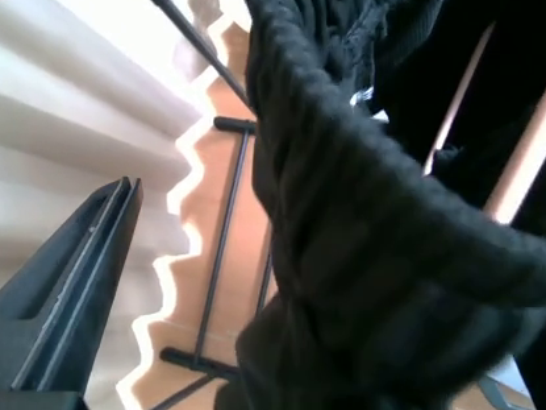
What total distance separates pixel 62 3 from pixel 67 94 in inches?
6.88

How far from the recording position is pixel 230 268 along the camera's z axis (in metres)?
1.437

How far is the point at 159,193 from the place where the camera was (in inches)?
51.71

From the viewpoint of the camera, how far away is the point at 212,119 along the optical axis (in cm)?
149.8

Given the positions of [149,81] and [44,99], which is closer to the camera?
[44,99]

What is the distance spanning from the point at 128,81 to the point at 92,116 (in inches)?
5.63

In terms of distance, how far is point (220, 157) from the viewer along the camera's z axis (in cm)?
151.5

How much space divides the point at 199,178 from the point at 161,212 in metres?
0.236

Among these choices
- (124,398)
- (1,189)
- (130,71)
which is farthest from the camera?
(124,398)

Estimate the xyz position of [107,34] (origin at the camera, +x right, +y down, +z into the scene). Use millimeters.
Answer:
(-366, -375, 932)

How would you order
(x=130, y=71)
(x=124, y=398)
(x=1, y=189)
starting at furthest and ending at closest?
(x=124, y=398), (x=130, y=71), (x=1, y=189)

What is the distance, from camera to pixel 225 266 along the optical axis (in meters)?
1.443

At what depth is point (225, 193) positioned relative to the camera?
1490 mm

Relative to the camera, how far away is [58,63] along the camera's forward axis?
83.6 cm

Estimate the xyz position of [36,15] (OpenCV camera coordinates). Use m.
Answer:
(-0.433, -0.346, 0.766)

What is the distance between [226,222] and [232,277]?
0.188m

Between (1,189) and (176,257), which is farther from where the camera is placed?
(176,257)

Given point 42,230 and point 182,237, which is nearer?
point 42,230

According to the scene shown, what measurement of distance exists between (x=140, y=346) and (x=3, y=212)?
0.792 metres

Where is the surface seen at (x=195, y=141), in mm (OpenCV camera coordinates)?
(-262, -212, 1433)

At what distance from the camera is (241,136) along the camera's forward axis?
1488 millimetres

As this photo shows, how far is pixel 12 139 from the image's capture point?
0.783 metres

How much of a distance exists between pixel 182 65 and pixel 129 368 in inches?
38.89
